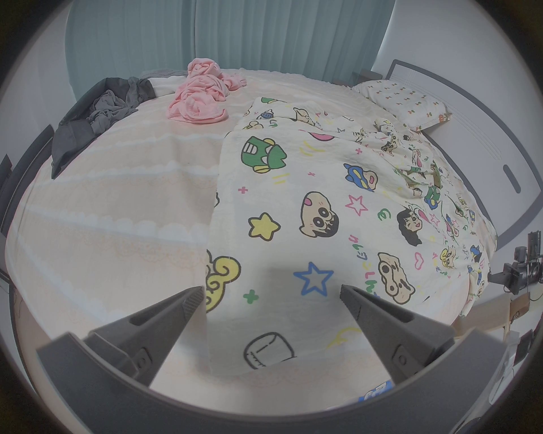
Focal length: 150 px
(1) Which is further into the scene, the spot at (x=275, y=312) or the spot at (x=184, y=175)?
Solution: The spot at (x=184, y=175) is the more distant one.
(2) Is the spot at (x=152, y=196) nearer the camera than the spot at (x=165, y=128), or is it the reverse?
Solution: The spot at (x=152, y=196), it seems.
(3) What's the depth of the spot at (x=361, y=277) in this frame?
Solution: Roughly 9.8cm.
